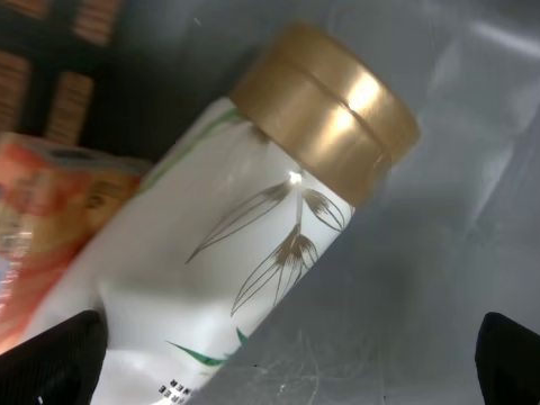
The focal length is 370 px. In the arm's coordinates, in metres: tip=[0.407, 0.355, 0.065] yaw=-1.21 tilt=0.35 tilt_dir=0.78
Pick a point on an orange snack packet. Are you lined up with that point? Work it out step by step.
Orange snack packet: at (8, 248)
Going straight down, the gripper lands at: (299, 276)
Error right in the image ≈ -0.066 m
Error up in the image ≈ 0.023 m
Image right, in the arm's axes = (cos(yaw), sin(yaw)) = (cos(-1.21), sin(-1.21)) = (0.353, -0.936)
Image up, in the arm's axes = (-sin(yaw), cos(yaw)) = (0.936, 0.353)
Move = error right × image right + error up × image up = -0.066 × (0.353, -0.936) + 0.023 × (0.936, 0.353) = (-0.002, 0.070) m
Target = tip + move = (0.407, 0.355) + (-0.002, 0.070) = (0.405, 0.425) m
Length of the move = √((-0.002)² + 0.070²) = 0.070 m
Lined up (within 0.02 m)? 0.070 ≥ 0.02, so no
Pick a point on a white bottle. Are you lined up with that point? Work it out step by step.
White bottle: at (227, 248)
Going straight down, the gripper lands at: (299, 276)
Error right in the image ≈ -0.011 m
Error up in the image ≈ 0.024 m
Image right, in the arm's axes = (cos(yaw), sin(yaw)) = (cos(-1.21), sin(-1.21)) = (0.353, -0.936)
Image up, in the arm's axes = (-sin(yaw), cos(yaw)) = (0.936, 0.353)
Move = error right × image right + error up × image up = -0.011 × (0.353, -0.936) + 0.024 × (0.936, 0.353) = (0.019, 0.019) m
Target = tip + move = (0.407, 0.355) + (0.019, 0.019) = (0.426, 0.374) m
Length of the move = √(0.019² + 0.019²) = 0.027 m
Lined up (within 0.02 m)? 0.027 ≥ 0.02, so no
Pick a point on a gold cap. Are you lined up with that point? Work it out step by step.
Gold cap: at (329, 102)
Going straight down, the gripper lands at: (299, 276)
Error right in the image ≈ 0.011 m
Error up in the image ≈ 0.058 m
Image right, in the arm's axes = (cos(yaw), sin(yaw)) = (cos(-1.21), sin(-1.21)) = (0.353, -0.936)
Image up, in the arm's axes = (-sin(yaw), cos(yaw)) = (0.936, 0.353)
Move = error right × image right + error up × image up = 0.011 × (0.353, -0.936) + 0.058 × (0.936, 0.353) = (0.058, 0.010) m
Target = tip + move = (0.407, 0.355) + (0.058, 0.010) = (0.465, 0.365) m
Length of the move = √(0.058² + 0.010²) = 0.059 m
Lined up (within 0.02 m)? 0.059 ≥ 0.02, so no
